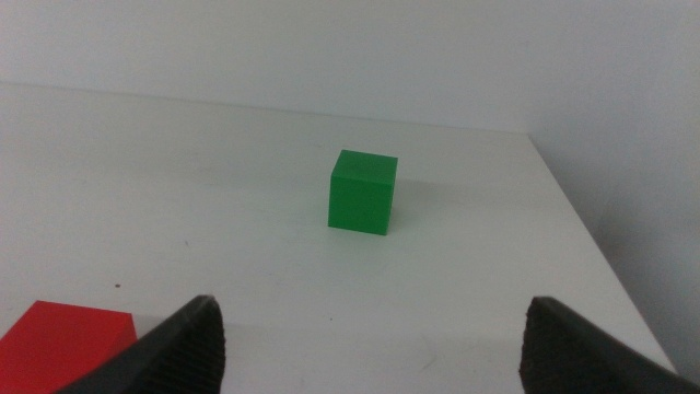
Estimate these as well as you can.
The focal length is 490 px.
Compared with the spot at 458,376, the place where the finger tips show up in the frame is higher.
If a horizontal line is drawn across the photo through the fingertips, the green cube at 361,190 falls above it.
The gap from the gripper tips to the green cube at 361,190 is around 27.9cm.
